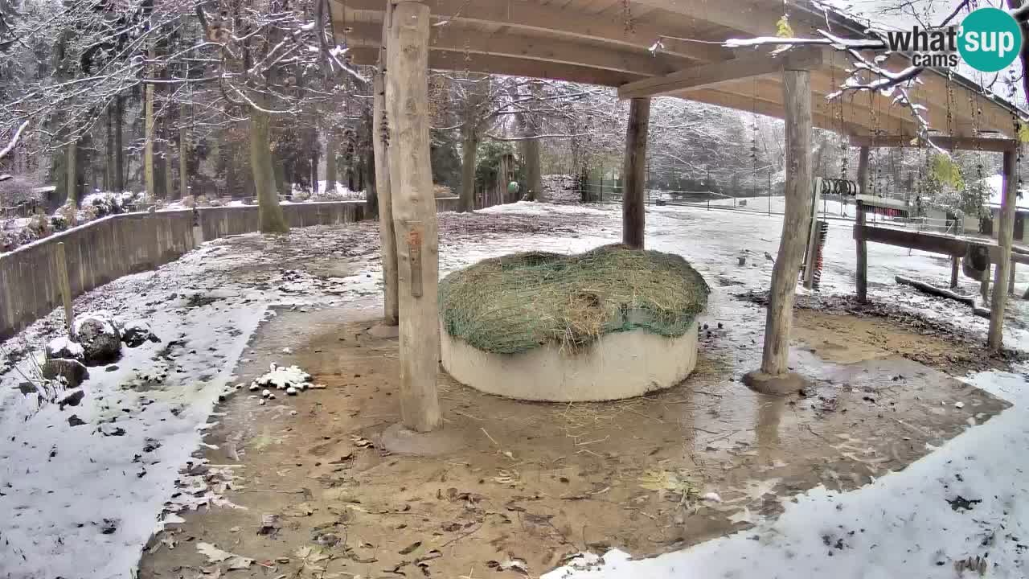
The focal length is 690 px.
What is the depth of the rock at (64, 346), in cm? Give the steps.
Endpoints: (45, 347), (83, 349)
Physical size ~ 32.2 cm
Size in pixels = sqrt((83 - 45)**2 + (349 - 347)**2) = 38 px
Distance = focal length * physical size / size in pixels = 690 * 32.2 / 38 = 584.7 cm
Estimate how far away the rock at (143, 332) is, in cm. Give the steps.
Endpoints: (121, 338), (159, 338)
Physical size ~ 37.2 cm
Size in pixels = 159 - 121 = 38 px
Distance = focal length * physical size / size in pixels = 690 * 37.2 / 38 = 675.5 cm
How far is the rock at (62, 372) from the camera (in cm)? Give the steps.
Endpoints: (45, 361), (88, 378)
Physical size ~ 37.9 cm
Size in pixels = sqrt((88 - 45)**2 + (378 - 361)**2) = 46 px
Distance = focal length * physical size / size in pixels = 690 * 37.9 / 46 = 568.5 cm
